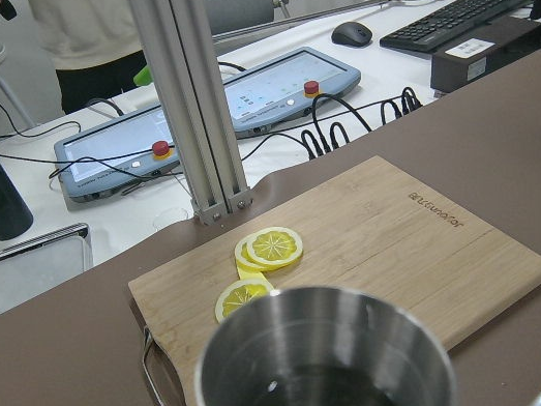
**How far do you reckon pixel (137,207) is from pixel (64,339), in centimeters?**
It comes to 35.0 centimeters.

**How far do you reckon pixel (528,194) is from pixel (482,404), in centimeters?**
It comes to 25.9 centimeters.

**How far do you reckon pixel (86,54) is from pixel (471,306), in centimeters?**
It comes to 119.5 centimeters.

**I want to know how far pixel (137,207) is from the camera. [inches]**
31.3 inches.

